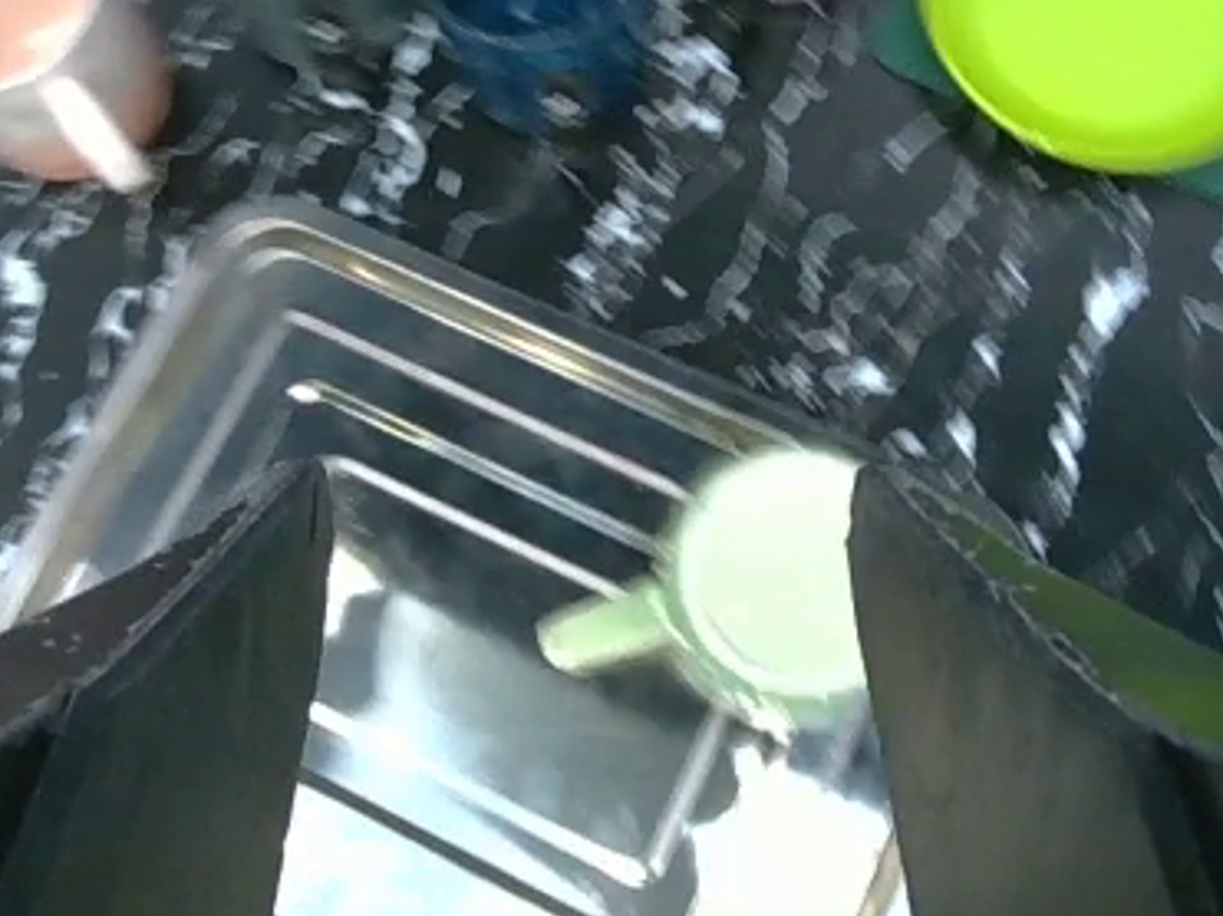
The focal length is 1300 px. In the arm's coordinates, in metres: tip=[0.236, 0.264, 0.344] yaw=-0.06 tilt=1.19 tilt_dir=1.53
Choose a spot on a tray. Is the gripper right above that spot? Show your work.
Tray: at (578, 891)
Spot straight below the gripper: (662, 673)
Gap right in the picture: about -0.031 m
Gap up in the picture: about -0.073 m
Picture right, in the arm's axes = (cos(yaw), sin(yaw)) = (cos(-0.06), sin(-0.06)) = (0.998, -0.060)
Picture up, in the arm's axes = (-sin(yaw), cos(yaw)) = (0.060, 0.998)
Move = gap right * picture right + gap up * picture up = -0.031 * (0.998, -0.060) + (-0.073) * (0.060, 0.998) = (-0.035, -0.071) m
Goal = tip + move = (0.236, 0.264) + (-0.035, -0.071) = (0.201, 0.193) m
Length of the move = sqrt((-0.035)^2 + (-0.071)^2) = 0.079 m
Lined up (within 0.02 m)? 0.079 >= 0.02, so no
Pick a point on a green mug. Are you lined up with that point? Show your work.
Green mug: at (740, 607)
Spot straight below the gripper: (662, 673)
Gap right in the picture: about 0.025 m
Gap up in the picture: about 0.014 m
Picture right, in the arm's axes = (cos(yaw), sin(yaw)) = (cos(-0.06), sin(-0.06)) = (0.998, -0.060)
Picture up, in the arm's axes = (-sin(yaw), cos(yaw)) = (0.060, 0.998)
Move = gap right * picture right + gap up * picture up = 0.025 * (0.998, -0.060) + 0.014 * (0.060, 0.998) = (0.026, 0.012) m
Goal = tip + move = (0.236, 0.264) + (0.026, 0.012) = (0.262, 0.276) m
Length of the move = sqrt(0.026^2 + 0.012^2) = 0.029 m
Lined up (within 0.02 m)? 0.029 >= 0.02, so no
